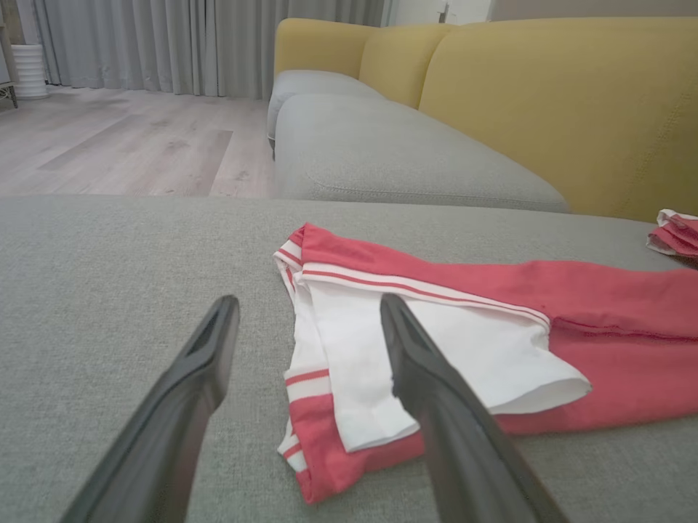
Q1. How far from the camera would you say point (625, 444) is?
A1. About 0.203 metres

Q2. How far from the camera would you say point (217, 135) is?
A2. About 2.076 metres

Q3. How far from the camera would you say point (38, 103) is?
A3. About 2.244 metres

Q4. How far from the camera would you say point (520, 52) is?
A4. About 0.987 metres

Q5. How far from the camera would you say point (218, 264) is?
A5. About 0.274 metres

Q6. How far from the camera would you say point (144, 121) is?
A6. About 2.152 metres

